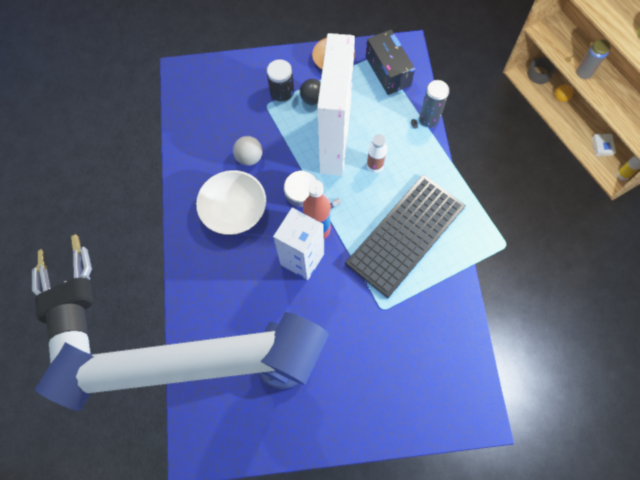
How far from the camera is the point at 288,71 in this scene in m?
1.41

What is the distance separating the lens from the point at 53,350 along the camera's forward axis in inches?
39.10

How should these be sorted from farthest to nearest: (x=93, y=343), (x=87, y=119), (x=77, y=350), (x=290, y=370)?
(x=87, y=119) → (x=93, y=343) → (x=77, y=350) → (x=290, y=370)

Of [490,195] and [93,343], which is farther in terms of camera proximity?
[490,195]

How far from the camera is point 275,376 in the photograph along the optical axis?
1057 mm

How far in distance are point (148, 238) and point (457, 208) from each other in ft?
4.30

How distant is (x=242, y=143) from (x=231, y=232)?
219 millimetres

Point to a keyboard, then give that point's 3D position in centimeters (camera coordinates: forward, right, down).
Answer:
(405, 236), at (134.2, 20.1, -0.8)

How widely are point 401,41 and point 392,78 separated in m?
0.19

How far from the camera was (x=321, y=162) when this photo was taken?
4.472ft

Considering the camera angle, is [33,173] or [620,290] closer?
[620,290]

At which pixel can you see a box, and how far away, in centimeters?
(299, 243), 115.9 centimeters

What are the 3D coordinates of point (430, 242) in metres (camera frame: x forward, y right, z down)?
(1.336, 0.258, 0.006)

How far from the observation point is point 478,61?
8.124 feet

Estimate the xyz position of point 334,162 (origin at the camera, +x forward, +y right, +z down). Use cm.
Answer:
(135.6, 3.4, -18.4)

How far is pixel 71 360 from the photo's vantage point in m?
0.96

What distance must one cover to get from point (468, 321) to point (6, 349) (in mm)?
1681

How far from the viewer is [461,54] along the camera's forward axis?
2.49 meters

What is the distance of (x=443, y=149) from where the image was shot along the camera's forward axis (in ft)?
4.73
